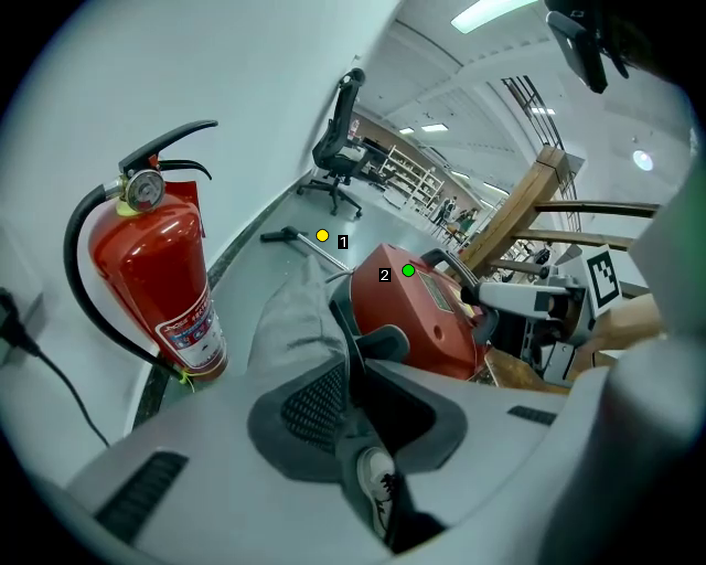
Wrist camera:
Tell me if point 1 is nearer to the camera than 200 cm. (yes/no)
yes

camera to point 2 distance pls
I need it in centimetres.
17.6

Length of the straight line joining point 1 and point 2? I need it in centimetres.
93.0

